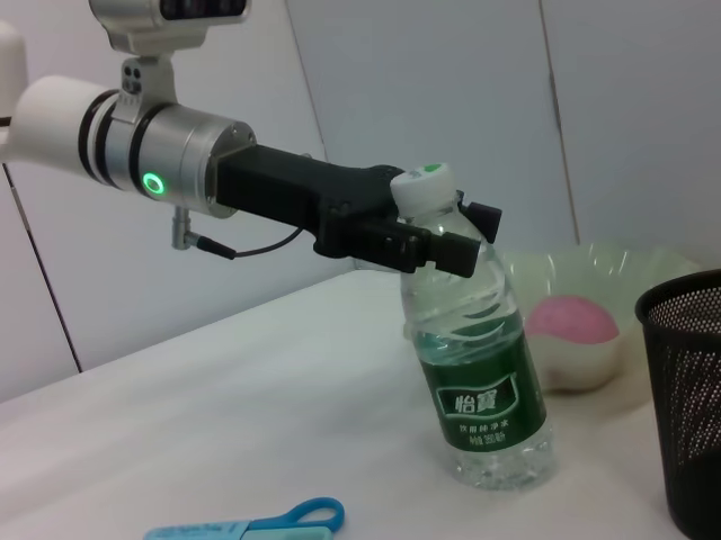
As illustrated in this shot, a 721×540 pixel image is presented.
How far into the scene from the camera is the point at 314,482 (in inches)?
16.85

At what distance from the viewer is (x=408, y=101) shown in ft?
2.452

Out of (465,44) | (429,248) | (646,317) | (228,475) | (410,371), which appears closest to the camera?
(646,317)

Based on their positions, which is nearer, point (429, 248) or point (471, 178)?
point (429, 248)

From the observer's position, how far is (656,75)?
50.6cm

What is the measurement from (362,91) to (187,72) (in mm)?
213

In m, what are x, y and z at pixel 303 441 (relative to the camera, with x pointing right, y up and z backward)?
(-0.046, -0.121, -0.486)

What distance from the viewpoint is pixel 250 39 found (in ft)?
2.822

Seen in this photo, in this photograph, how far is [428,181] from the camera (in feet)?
1.116

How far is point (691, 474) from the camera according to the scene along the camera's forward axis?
0.293m

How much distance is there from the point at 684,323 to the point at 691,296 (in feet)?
0.045

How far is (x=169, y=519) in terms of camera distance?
42.5 cm

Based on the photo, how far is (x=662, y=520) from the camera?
1.058ft

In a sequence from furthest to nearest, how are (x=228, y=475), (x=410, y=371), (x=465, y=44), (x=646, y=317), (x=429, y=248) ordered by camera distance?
1. (x=465, y=44)
2. (x=410, y=371)
3. (x=228, y=475)
4. (x=429, y=248)
5. (x=646, y=317)

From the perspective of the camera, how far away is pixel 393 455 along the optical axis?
437 millimetres

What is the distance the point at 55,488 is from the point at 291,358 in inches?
9.24

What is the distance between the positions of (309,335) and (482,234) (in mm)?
384

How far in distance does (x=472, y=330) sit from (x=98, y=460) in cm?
34.4

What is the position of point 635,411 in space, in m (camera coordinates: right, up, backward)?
(0.165, -0.086, -0.423)

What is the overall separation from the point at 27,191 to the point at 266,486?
509mm

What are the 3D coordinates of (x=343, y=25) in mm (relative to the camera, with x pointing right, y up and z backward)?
(-29, 287, -797)

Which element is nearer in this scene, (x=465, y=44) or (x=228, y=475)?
(x=228, y=475)

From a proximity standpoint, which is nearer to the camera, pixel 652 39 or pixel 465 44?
pixel 652 39
